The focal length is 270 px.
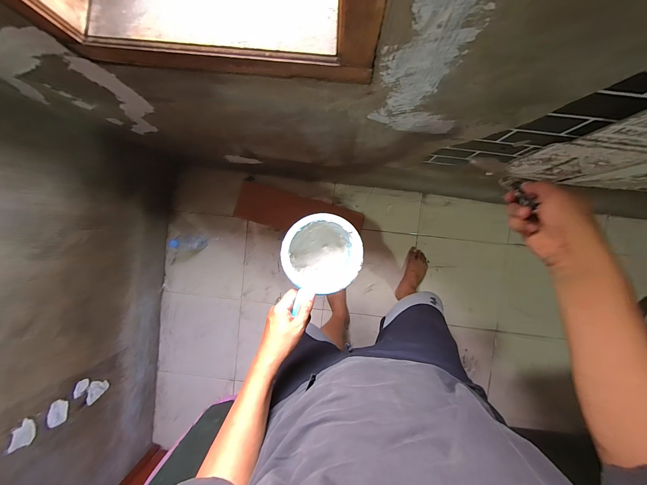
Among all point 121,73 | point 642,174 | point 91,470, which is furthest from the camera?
point 91,470

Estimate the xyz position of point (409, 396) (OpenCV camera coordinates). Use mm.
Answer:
(105, 186, 331)

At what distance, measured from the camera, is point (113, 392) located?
3.635ft

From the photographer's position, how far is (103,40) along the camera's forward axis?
0.41 metres

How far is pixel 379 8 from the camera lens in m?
0.28

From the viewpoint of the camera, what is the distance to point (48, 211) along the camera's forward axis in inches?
31.42

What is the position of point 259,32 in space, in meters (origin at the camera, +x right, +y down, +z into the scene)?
(-0.093, -0.303, 0.394)

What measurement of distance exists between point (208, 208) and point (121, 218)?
1.162ft

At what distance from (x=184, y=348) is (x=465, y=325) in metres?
1.36

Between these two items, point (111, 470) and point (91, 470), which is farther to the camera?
point (111, 470)

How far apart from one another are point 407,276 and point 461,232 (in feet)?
1.02

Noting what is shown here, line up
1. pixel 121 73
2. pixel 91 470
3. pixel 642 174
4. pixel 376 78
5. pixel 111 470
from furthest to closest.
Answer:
pixel 111 470 > pixel 91 470 > pixel 642 174 > pixel 121 73 > pixel 376 78

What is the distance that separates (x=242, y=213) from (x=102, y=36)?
92.9 centimetres

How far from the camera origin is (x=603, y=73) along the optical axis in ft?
1.09

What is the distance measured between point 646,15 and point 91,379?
5.086 feet

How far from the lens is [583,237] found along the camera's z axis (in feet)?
1.00

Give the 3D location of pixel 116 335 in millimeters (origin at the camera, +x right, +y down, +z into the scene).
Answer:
(-834, 374, 1099)

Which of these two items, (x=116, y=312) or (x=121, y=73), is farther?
(x=116, y=312)

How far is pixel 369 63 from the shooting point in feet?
1.23

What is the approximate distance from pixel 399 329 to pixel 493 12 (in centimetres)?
58.6

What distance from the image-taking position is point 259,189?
1.31 meters

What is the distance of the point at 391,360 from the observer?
1.390 feet
